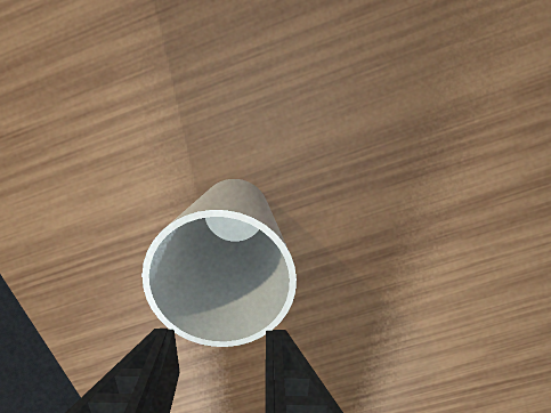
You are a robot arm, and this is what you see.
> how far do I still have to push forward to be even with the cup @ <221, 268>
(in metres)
0.122
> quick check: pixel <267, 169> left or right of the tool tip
right
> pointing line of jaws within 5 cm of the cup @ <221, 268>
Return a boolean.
false
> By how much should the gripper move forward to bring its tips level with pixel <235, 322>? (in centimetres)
7.3
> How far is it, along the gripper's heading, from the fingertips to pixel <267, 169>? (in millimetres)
170
